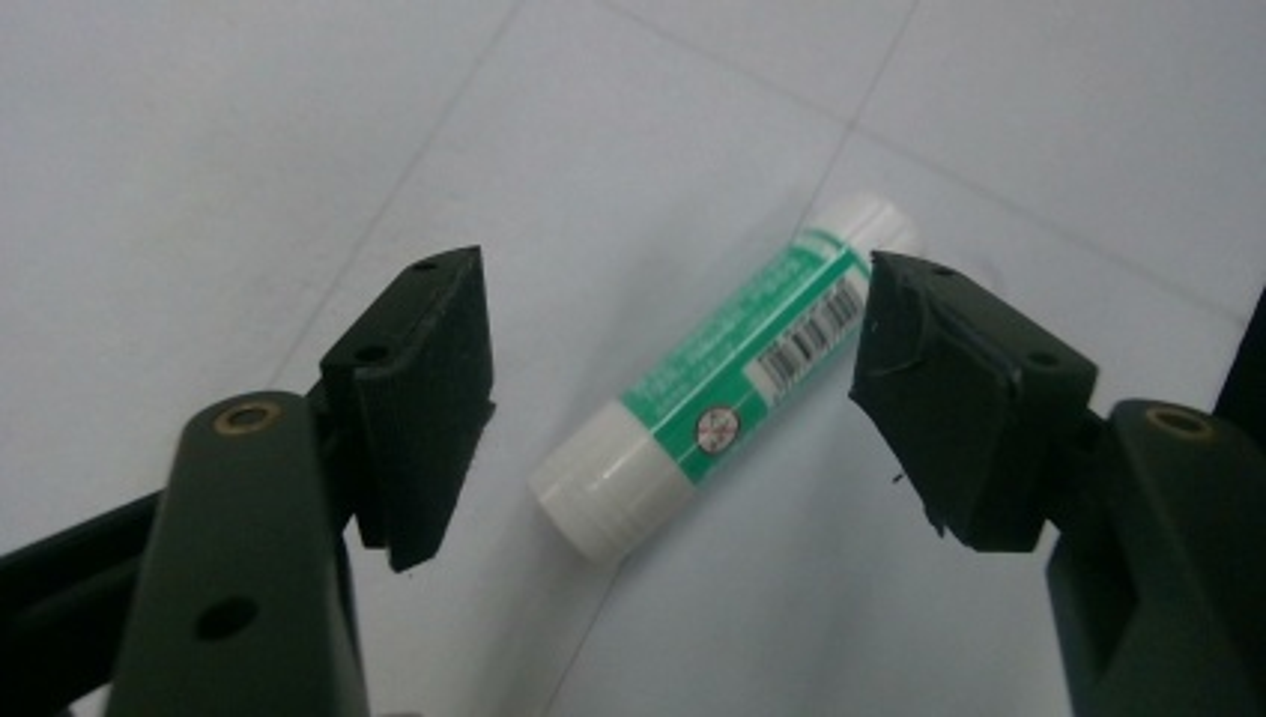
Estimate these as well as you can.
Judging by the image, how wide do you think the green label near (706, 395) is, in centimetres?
About 2.2cm.

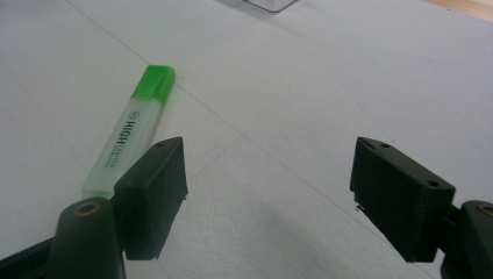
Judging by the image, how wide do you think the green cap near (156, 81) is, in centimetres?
About 2.4cm.

